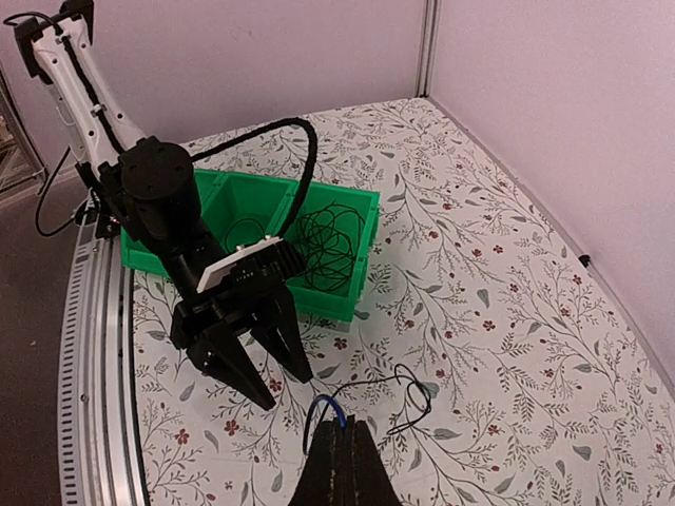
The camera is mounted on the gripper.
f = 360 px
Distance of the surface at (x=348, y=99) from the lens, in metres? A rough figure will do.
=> 0.88
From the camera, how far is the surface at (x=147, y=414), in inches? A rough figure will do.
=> 15
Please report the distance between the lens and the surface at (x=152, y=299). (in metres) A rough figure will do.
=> 0.48
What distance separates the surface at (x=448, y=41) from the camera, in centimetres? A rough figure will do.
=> 73
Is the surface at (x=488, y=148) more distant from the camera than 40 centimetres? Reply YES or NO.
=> YES
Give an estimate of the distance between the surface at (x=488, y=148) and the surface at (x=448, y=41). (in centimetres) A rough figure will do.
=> 28
